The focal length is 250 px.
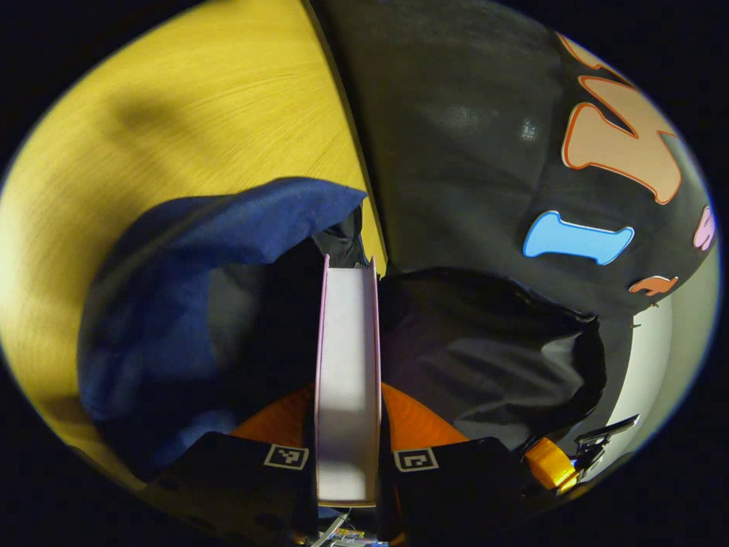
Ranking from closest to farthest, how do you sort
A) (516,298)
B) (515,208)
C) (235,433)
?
(235,433) < (516,298) < (515,208)

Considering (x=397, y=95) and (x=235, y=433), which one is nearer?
(x=235, y=433)

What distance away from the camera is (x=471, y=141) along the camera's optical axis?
0.29 metres

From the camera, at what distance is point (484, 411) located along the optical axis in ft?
0.45

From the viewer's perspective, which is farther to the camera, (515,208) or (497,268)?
(497,268)

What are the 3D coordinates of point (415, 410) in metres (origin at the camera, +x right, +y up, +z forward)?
(0.026, -0.076, 0.101)

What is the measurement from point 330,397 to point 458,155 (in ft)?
1.29

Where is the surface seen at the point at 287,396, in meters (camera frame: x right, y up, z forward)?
(-0.041, -0.075, 0.112)

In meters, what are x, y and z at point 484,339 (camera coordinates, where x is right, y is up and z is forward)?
(0.092, -0.056, 0.166)

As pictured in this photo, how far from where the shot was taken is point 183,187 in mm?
108

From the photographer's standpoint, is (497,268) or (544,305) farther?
(497,268)

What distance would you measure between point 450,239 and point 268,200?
475 millimetres

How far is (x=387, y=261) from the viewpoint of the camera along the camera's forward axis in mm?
697

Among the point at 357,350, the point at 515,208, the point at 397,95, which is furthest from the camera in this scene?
the point at 515,208

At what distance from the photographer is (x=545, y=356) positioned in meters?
0.14

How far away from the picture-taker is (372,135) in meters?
0.35

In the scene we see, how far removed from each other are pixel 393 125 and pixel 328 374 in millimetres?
383

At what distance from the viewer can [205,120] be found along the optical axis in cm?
10.6

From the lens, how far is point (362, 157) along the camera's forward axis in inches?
16.47

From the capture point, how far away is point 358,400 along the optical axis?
0.11m

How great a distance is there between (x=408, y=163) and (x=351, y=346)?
36.9cm

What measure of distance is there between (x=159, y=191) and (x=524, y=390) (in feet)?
0.91

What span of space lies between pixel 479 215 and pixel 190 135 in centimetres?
46.2
